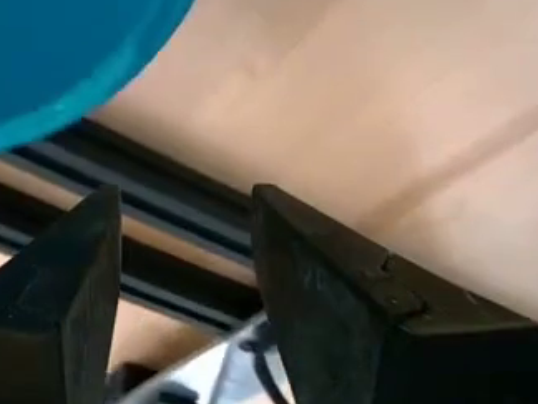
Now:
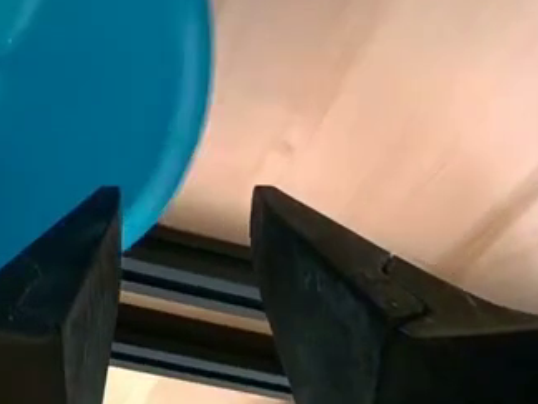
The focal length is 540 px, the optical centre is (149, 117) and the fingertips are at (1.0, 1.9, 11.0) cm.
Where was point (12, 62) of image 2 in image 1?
out of view
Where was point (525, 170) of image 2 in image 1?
[456, 147]
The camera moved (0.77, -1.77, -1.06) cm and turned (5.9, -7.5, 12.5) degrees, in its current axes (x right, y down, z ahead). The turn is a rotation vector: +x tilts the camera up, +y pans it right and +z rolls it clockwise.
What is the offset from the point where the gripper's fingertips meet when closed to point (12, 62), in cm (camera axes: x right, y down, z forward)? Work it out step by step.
Match in image 1: out of view, so can't triangulate
Depth by eye ≈ 16.7 cm
Right of the camera = (x − centre x) × depth / focal length = (12 − 149) × 16.7 / 540 = -4.2 cm
Down from the camera = (y − centre y) × depth / focal length = (62 − 117) × 16.7 / 540 = -1.7 cm
From the fingertips = (right, down, depth) − fingertips = (-4.2, -1.7, 16.7) − (1.0, 1.9, 11.0) = (-5.2, -3.6, 5.7) cm
Between the fingers? no
